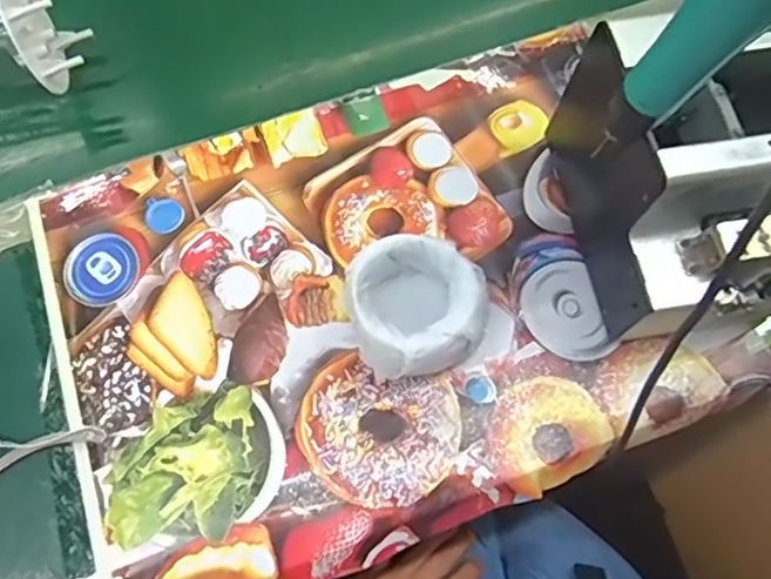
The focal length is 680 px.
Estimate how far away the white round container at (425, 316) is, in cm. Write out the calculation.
Edges: (414, 234), (414, 376)
Real size ≈ 10.1 cm
Apparent size = 376 − 234 = 142 px
Distance = focal length × real size ÷ apparent size = 680 × 10.1 ÷ 142 = 48.4 cm
